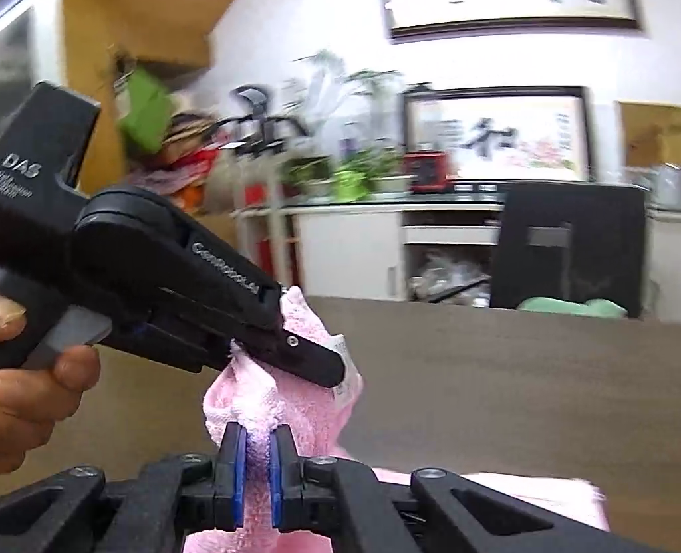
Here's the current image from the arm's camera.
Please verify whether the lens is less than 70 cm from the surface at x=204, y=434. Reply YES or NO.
YES
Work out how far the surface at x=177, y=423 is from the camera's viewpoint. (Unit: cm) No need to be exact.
It's 43 cm away.
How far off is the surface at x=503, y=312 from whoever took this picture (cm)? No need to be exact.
Its depth is about 68 cm.
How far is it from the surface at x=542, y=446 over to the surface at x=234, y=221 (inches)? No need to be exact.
roughly 70 in
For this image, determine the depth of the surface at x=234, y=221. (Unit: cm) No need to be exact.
200 cm, roughly.
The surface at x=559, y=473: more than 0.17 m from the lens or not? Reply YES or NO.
YES
